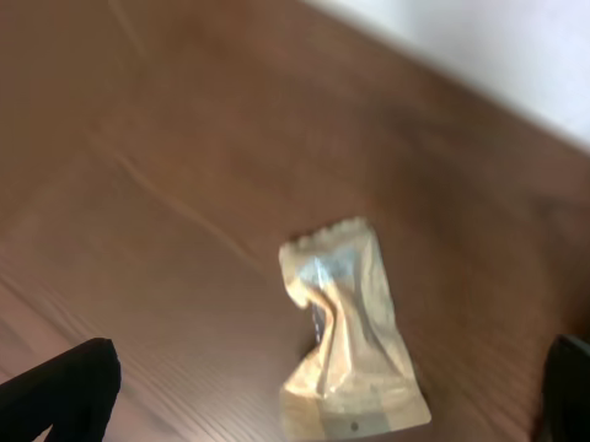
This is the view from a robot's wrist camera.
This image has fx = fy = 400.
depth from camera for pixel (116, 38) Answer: ~49.5 cm
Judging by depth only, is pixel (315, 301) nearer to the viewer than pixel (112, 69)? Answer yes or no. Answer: yes
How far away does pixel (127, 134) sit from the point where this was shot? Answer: ~52.5 cm
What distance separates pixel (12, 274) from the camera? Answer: ~48.2 cm
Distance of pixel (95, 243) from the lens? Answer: ~48.6 cm
